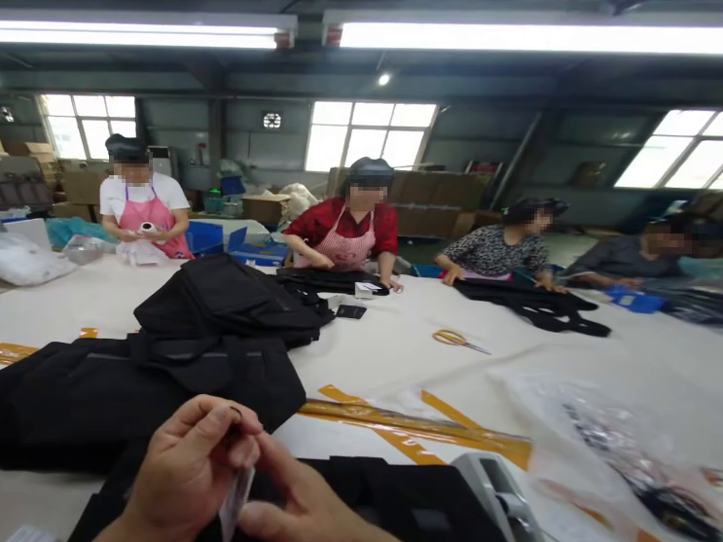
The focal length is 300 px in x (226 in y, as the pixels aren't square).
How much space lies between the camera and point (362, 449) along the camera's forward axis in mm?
607

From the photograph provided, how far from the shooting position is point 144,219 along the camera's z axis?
4.578 feet

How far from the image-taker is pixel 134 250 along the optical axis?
1.37 meters

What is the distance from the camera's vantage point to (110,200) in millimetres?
1342

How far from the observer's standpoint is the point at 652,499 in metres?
0.73

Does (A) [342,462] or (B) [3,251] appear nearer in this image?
(A) [342,462]

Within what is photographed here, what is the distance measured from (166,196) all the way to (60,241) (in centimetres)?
246.3

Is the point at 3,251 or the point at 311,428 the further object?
the point at 3,251

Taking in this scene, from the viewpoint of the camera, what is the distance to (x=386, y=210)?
60.44 inches

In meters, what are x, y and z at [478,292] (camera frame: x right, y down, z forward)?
(0.556, 0.161, 1.816)

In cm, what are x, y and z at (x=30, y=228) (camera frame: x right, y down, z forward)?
(-164.2, -30.8, 113.5)

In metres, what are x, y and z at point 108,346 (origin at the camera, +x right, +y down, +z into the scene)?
(-0.586, 0.234, 0.553)

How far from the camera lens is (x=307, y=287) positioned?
1.33 meters

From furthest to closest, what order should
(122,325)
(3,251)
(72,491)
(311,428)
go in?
(3,251), (122,325), (311,428), (72,491)

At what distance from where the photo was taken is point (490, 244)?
7.292ft

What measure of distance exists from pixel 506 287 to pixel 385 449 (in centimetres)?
154.0

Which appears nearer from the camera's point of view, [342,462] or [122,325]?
[342,462]

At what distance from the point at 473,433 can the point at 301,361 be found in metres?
0.46

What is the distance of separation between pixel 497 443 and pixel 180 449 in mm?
806

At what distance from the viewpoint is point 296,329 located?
0.83 m

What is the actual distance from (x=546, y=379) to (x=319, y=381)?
635 millimetres

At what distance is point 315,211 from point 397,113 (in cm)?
802.9

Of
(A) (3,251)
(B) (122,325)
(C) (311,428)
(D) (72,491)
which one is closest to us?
(D) (72,491)
